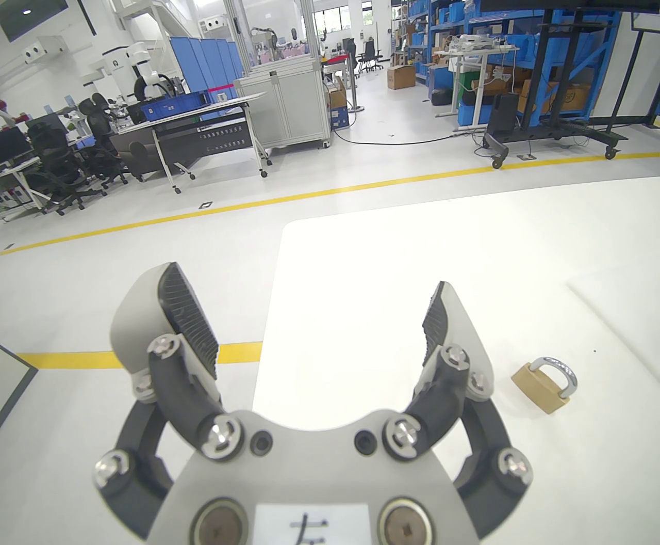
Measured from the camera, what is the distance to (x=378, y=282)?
378 mm

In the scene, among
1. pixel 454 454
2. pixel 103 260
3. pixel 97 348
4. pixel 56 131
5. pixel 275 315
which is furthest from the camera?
pixel 56 131

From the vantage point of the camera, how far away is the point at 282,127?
293.0 cm

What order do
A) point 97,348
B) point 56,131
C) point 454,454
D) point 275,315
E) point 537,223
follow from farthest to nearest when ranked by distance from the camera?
point 56,131, point 97,348, point 537,223, point 275,315, point 454,454

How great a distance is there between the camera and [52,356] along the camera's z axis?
53.54 inches

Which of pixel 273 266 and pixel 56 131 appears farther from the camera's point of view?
pixel 56 131

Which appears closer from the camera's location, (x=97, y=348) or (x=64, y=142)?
(x=97, y=348)

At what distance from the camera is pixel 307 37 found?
243.3cm

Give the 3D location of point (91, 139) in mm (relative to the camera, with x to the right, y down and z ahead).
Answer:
(-3463, -2004, 3454)

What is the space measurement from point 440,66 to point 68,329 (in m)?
5.577

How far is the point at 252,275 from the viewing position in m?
1.558

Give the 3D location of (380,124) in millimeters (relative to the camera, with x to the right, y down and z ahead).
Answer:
(840, -2096, 3422)

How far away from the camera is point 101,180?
3872mm

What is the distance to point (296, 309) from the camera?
368mm

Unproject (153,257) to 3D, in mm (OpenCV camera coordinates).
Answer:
(-1322, -119, 1914)

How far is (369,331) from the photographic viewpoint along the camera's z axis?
1.059 feet

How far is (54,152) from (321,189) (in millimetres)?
3695

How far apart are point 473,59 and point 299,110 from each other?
2.093 metres

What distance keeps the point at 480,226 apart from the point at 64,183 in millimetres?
4791

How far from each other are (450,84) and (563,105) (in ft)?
7.261

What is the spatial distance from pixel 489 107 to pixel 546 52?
2.432 ft

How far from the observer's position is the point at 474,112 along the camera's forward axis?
266.1 centimetres

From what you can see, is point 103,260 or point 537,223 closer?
point 537,223
